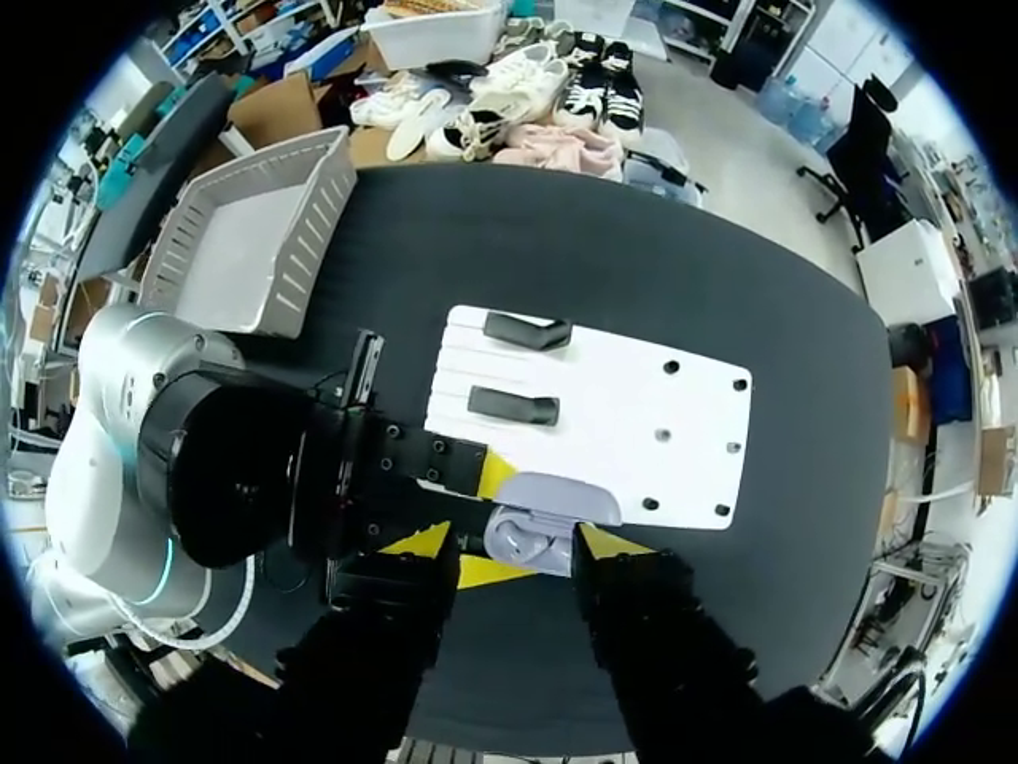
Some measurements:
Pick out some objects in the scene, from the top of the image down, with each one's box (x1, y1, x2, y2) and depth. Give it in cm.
white sneaker: [426, 94, 528, 161]; 51.3 cm
pink cloth: [493, 124, 624, 181]; 49.2 cm
white plastic board: [425, 306, 752, 530]; 26.8 cm
black plastic handle: [482, 312, 573, 352]; 25.8 cm
black plastic handle: [468, 387, 560, 427]; 24.5 cm

